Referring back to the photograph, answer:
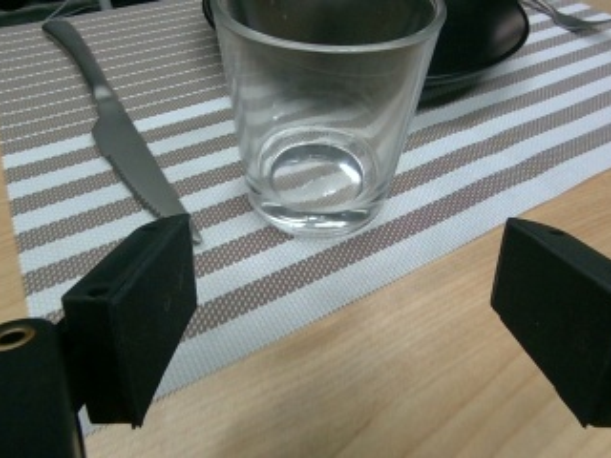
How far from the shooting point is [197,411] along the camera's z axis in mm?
131

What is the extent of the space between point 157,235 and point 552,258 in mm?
80

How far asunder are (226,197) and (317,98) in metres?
0.083

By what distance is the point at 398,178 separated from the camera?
0.202 meters

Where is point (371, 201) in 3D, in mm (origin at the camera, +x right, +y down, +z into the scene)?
(26, -11, 166)

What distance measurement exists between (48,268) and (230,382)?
89mm

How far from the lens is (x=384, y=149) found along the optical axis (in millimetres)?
145

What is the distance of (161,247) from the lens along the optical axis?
0.269 ft

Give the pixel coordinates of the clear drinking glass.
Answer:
(329,105)

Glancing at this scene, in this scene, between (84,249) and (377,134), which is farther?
(84,249)

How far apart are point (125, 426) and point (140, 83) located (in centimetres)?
20.0

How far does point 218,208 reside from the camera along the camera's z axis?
18.6cm

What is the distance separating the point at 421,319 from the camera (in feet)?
0.503

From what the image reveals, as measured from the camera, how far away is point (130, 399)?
70 millimetres

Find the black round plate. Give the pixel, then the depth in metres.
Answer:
(476, 37), 0.272 metres

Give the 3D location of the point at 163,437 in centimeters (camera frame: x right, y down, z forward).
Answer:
(-4.3, 6.4, 12.6)

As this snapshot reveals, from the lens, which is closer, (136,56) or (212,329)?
(212,329)

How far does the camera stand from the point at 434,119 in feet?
0.772

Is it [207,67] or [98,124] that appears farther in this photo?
[207,67]
